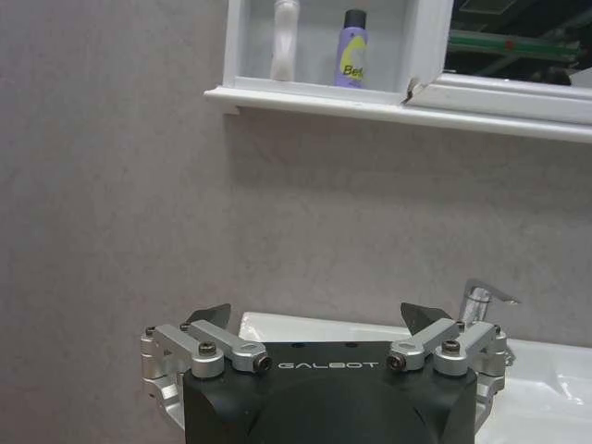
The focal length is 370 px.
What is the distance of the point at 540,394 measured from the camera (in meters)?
0.638

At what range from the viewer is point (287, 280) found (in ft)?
2.256

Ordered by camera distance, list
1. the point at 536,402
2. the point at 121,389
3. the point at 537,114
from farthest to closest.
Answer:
the point at 121,389 > the point at 536,402 > the point at 537,114

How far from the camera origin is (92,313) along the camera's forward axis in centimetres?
70.8

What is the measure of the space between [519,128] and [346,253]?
339mm

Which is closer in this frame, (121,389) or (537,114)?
(537,114)

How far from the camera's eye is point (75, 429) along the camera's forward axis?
74.7 cm

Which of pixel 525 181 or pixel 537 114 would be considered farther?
pixel 525 181

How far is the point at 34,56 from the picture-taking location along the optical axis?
645 mm

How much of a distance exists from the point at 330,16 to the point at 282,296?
0.509 meters

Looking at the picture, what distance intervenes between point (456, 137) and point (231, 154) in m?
0.402

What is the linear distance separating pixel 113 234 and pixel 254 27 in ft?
1.493

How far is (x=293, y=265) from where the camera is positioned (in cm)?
68.3

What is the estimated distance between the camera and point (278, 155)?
65.6cm

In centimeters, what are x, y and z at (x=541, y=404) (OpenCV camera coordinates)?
(41.4, 30.3, 61.4)

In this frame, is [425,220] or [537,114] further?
[425,220]

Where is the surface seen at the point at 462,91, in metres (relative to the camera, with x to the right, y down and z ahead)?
(0.239, -0.197, 0.528)

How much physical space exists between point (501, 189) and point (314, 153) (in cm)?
34.4

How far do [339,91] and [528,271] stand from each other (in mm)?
485

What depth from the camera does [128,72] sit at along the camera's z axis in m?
0.645

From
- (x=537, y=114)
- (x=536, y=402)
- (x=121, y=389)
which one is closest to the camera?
(x=537, y=114)

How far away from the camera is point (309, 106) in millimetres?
532

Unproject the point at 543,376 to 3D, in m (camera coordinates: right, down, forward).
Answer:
(0.451, 0.276, 0.663)
